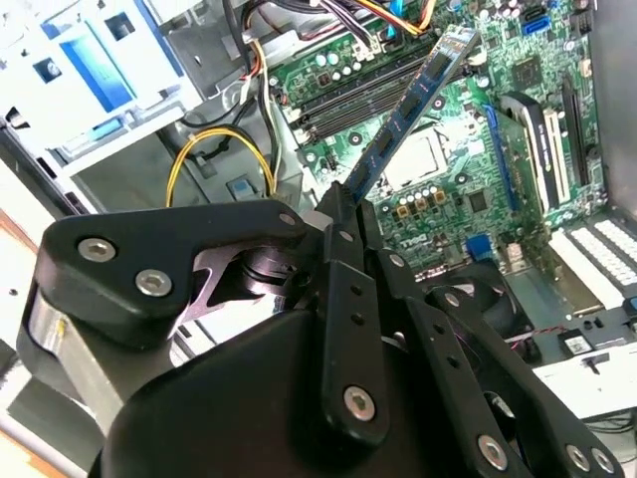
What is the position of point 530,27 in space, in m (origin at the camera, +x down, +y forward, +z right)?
(-0.156, 0.291, 0.160)

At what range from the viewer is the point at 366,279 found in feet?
0.34

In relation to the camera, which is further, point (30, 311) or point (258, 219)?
point (258, 219)

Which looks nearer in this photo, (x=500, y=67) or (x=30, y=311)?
(x=30, y=311)

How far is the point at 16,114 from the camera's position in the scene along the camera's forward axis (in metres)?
0.19

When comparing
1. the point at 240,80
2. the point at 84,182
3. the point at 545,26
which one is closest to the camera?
the point at 84,182

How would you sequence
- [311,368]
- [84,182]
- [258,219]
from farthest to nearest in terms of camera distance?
1. [84,182]
2. [258,219]
3. [311,368]

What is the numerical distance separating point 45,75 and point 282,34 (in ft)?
0.61

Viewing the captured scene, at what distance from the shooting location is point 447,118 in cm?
33.5

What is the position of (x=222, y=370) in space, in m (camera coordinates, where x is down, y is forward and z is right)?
(0.023, 0.067, -0.016)

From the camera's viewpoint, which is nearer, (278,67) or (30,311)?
(30,311)

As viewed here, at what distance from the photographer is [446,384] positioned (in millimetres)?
78

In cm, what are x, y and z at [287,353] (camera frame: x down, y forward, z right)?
(2.3, 7.7, -0.6)

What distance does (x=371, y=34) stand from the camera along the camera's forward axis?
11.88 inches

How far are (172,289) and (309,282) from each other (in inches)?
1.91

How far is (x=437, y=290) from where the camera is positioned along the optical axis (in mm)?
125

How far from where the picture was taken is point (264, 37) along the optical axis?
318mm

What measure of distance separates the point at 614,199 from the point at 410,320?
370 millimetres

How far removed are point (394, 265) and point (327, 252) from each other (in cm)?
2.7

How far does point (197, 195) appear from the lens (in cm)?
38.0

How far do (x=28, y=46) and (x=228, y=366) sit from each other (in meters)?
0.19

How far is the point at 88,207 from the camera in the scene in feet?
0.72

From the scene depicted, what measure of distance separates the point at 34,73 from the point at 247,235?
6.16 inches
